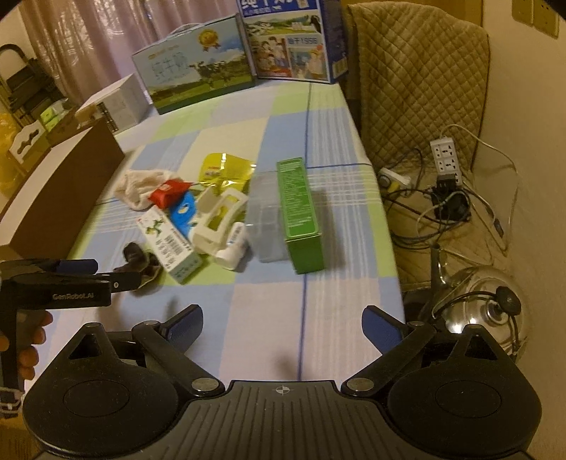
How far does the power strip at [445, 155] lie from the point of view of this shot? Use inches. The camera is 25.1 inches from the power strip at [445, 155].
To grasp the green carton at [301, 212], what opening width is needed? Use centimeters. It's about 3.0 centimeters across.
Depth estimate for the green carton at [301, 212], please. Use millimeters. The depth is 238 millimeters.
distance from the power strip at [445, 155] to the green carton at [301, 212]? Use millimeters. roughly 652 millimeters
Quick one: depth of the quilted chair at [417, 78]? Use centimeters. About 53.7 centimeters.
